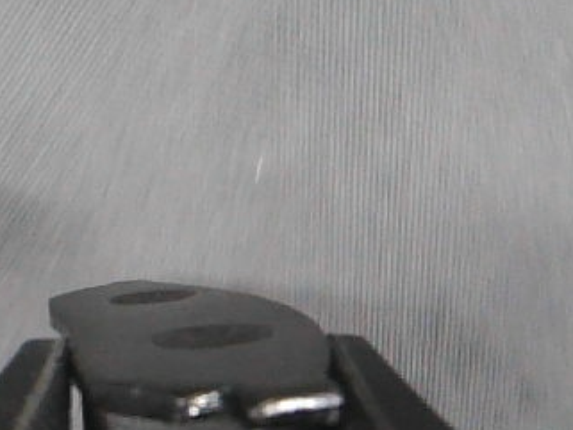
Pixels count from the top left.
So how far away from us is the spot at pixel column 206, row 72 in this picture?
0.21m
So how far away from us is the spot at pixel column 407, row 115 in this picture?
0.22m
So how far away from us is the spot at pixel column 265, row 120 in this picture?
0.22m
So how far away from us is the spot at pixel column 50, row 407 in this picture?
0.10m
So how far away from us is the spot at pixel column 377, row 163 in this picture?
0.22m
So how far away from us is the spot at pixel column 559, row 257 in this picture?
0.24m
